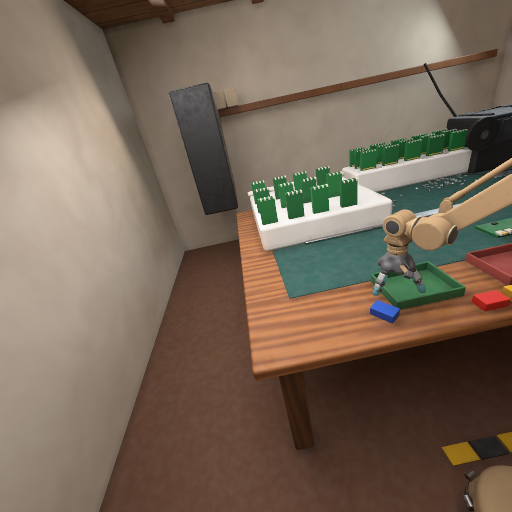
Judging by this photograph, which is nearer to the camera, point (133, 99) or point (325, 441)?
point (325, 441)

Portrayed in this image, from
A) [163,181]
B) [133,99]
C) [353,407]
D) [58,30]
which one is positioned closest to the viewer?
[353,407]

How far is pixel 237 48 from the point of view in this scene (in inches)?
104.12

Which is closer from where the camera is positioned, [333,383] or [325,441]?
[325,441]

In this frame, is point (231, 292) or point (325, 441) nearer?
point (325, 441)

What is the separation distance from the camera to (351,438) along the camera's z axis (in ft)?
4.16

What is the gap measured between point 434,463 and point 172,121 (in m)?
3.50

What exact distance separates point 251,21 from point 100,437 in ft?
11.90

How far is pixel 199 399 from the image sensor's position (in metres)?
1.61

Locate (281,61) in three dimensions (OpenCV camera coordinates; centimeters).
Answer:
(27.6, -210.8, 273.4)

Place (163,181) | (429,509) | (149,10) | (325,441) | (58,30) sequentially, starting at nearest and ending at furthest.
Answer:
(429,509) < (325,441) < (58,30) < (149,10) < (163,181)

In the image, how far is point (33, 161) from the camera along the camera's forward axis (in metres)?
1.27

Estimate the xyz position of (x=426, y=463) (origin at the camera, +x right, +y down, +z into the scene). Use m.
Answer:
(0.765, 0.931, 1.131)

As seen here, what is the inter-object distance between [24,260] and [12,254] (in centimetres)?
5.5

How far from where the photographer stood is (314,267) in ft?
4.25

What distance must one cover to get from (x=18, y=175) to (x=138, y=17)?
2251 mm

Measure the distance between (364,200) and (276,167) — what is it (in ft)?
6.34

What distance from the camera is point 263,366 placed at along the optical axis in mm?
854

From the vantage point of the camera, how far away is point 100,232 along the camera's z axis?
1710mm

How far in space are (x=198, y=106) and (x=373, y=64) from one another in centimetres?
218.5

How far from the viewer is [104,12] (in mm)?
2176

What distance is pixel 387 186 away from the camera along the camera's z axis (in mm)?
2049

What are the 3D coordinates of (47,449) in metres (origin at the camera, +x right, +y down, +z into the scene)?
(-0.847, 0.786, 1.024)
